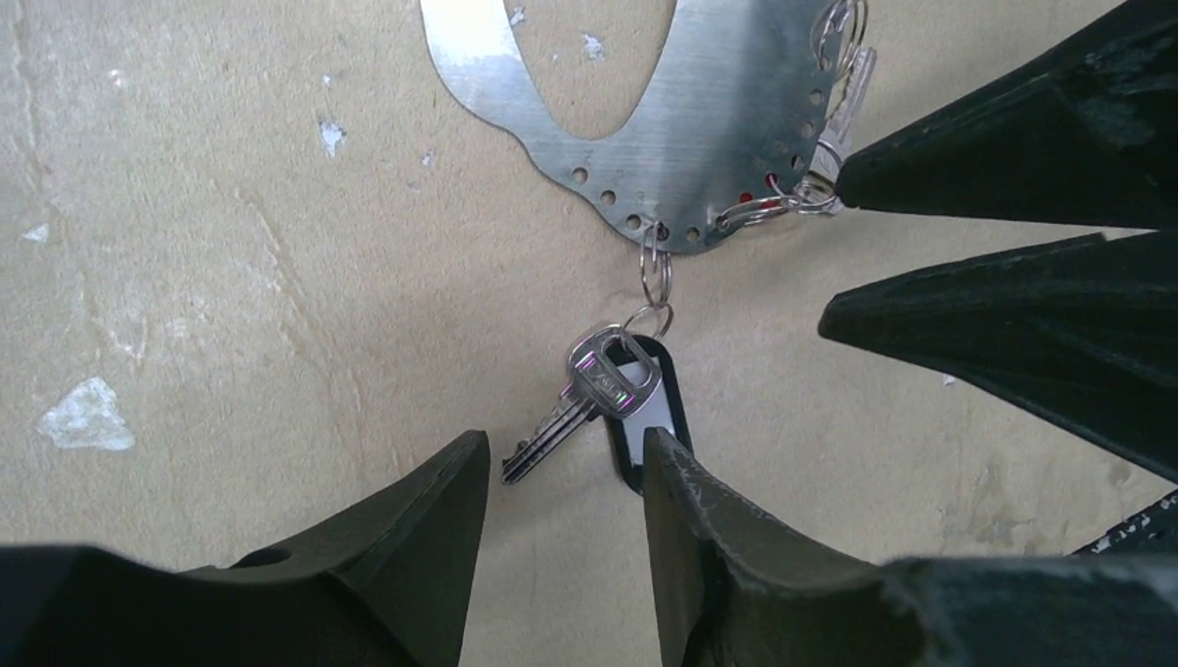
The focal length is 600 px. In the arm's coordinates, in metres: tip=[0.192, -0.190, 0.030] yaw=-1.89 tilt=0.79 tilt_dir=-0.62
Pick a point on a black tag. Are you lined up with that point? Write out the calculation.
Black tag: at (627, 434)
Where the gripper would land if lowered vertically: (549, 423)
Offset right in the picture ≈ 0.023 m
Offset up in the picture ≈ -0.005 m
Picture right, in the arm's axes = (cos(yaw), sin(yaw)) = (cos(-1.89), sin(-1.89)) = (-0.314, -0.949)
Picture up, in the arm's axes = (-sin(yaw), cos(yaw)) = (0.949, -0.314)
Move = offset right × picture right + offset up × picture up = 0.023 × (-0.314, -0.949) + (-0.005) × (0.949, -0.314) = (-0.012, -0.020) m
Goal = tip + move = (0.192, -0.190) + (-0.012, -0.020) = (0.180, -0.210) m
Length of the move = √((-0.012)² + (-0.020)²) = 0.023 m
Lined up (within 0.02 m)? 0.023 ≥ 0.02, so no
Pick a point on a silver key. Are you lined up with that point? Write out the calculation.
Silver key: at (599, 392)
Where the gripper would land if lowered vertically: (549, 423)
Offset right in the picture ≈ 0.014 m
Offset up in the picture ≈ 0.008 m
Picture right, in the arm's axes = (cos(yaw), sin(yaw)) = (cos(-1.89), sin(-1.89)) = (-0.314, -0.949)
Picture up, in the arm's axes = (-sin(yaw), cos(yaw)) = (0.949, -0.314)
Move = offset right × picture right + offset up × picture up = 0.014 × (-0.314, -0.949) + 0.008 × (0.949, -0.314) = (0.003, -0.016) m
Goal = tip + move = (0.192, -0.190) + (0.003, -0.016) = (0.195, -0.206) m
Length of the move = √(0.003² + (-0.016)²) = 0.016 m
Lined up (within 0.02 m)? 0.016 < 0.02, so yes
